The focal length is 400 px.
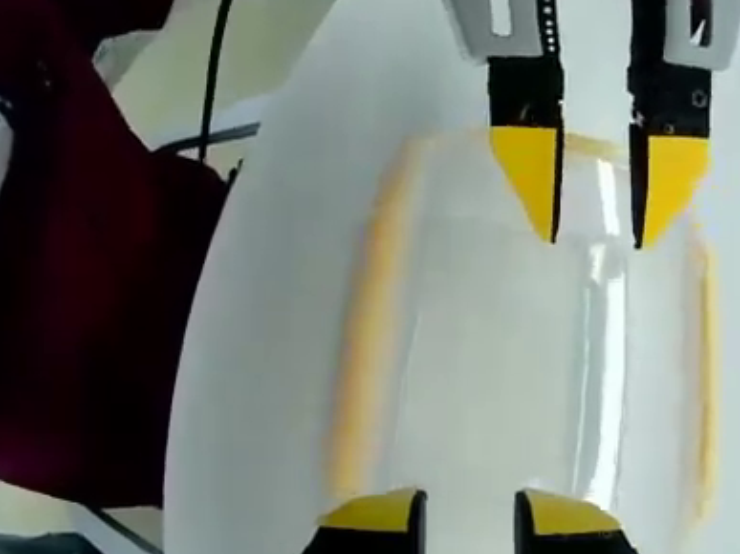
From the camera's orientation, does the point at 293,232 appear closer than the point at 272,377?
No

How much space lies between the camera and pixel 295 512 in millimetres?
194

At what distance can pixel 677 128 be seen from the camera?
0.289 ft

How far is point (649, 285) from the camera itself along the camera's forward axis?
20.0cm

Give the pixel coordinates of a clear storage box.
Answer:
(503, 369)

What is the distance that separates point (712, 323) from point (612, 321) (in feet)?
0.241

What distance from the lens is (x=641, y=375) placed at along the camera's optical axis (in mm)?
182

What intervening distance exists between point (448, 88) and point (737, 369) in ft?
0.940

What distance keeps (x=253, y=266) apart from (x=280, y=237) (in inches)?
0.98

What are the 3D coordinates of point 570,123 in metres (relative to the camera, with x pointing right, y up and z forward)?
(0.139, 0.117, 0.254)

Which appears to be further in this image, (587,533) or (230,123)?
(230,123)

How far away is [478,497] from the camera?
0.586ft

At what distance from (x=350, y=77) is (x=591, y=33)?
0.231m

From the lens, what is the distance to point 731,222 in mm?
203

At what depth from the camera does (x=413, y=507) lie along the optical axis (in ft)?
0.297

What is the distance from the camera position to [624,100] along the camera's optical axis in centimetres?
25.7

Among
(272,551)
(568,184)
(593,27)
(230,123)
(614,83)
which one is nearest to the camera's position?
(272,551)

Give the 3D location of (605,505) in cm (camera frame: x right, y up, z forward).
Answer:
(11.9, -12.1, 16.2)
